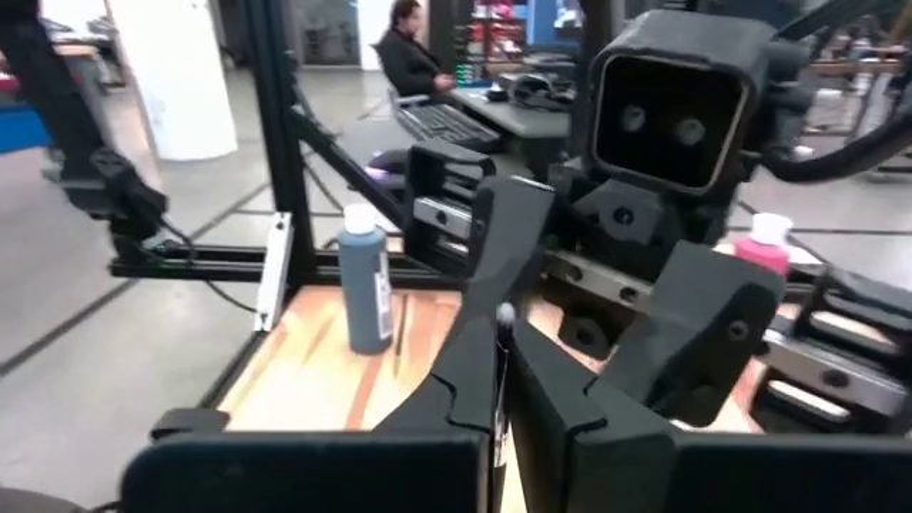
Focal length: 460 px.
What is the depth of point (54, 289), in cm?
220.5
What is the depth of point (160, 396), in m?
1.588
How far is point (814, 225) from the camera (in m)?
3.080
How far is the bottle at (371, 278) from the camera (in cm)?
47.0
